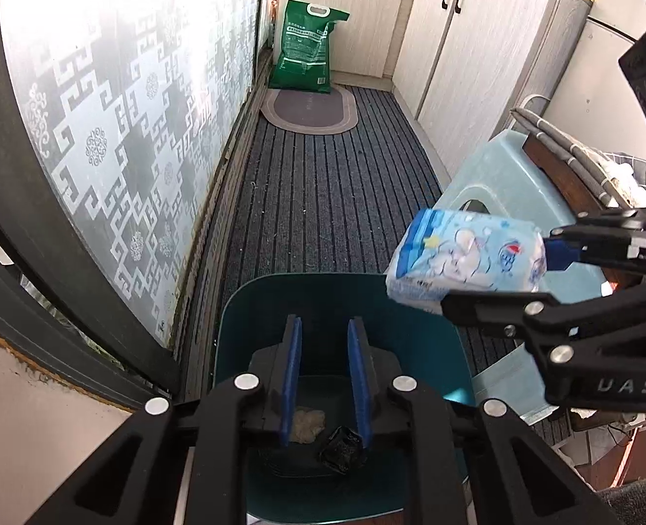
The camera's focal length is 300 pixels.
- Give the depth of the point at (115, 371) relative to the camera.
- 17.7cm
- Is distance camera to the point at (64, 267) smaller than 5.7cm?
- no
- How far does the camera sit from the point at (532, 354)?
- 8.0cm
